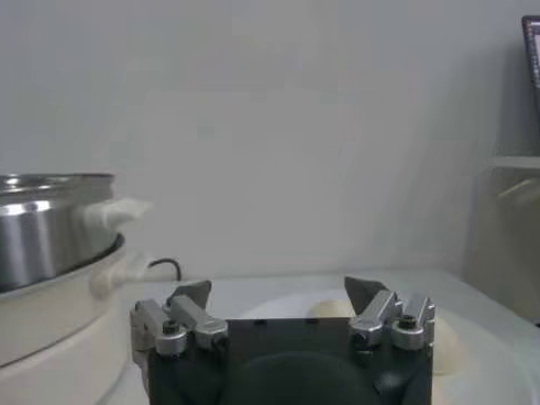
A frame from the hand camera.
> depth check: the spot at pixel [389, 359] beyond the spot at pixel [494, 33]?
no
> What's the z-distance of the spot at pixel [255, 283] from the camera? Report lengths in cm. Round it.
66
> Give me the range from the camera to the spot at pixel [416, 277]. Report lengths in cm. Round it.
68
> What's the depth to the spot at pixel [32, 69]? Report lengths in cm. Round it.
61
> how far between the spot at pixel [416, 277] and the spot at pixel [255, 283]
Report lengths in cm. Round it.
30
